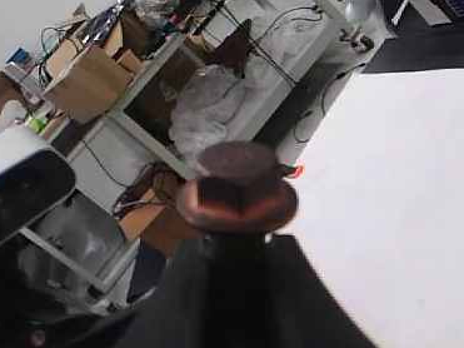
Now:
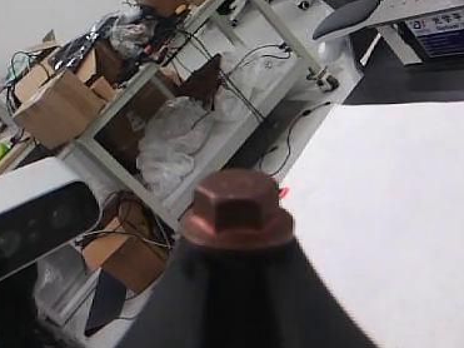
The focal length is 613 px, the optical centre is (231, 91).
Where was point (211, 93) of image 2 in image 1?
[243, 60]
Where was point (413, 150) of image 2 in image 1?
[435, 123]
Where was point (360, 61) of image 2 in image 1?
[392, 21]
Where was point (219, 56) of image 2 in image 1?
[249, 22]
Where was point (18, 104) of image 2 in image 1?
[49, 80]
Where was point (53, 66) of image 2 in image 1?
[81, 41]
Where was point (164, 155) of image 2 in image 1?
[196, 125]
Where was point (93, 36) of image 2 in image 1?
[118, 9]
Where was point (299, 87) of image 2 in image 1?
[333, 49]
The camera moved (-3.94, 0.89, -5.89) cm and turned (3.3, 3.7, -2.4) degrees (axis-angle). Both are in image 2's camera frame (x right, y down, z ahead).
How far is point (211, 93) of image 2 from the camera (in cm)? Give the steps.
Same point in image 1: (243, 60)
Lens distortion: small
With the camera's turn undone = (243, 60) rotated by (-3.3, -3.7, 2.4) degrees = (204, 95)
Parallax in x = 204 - 211 = -7 px, too small to triangulate
Depth by eye ~ 343.5 cm
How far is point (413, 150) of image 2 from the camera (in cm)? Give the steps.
Same point in image 1: (435, 123)
Lens distortion: small
With the camera's turn undone = (435, 123) rotated by (-3.3, -3.7, 2.4) degrees = (391, 165)
Parallax in x = 391 - 413 = -22 px
Pixels from centre = 391 - 231 = 160 px
Depth = (focal length * move right - pixels from centre * move ahead) / parallax = (613 * (-3.94) - 160 * (-5.89)) / (-22) = (-2415.22 - (-942.4)) / (-22) = -1472.82 / (-22) = 66.9 cm
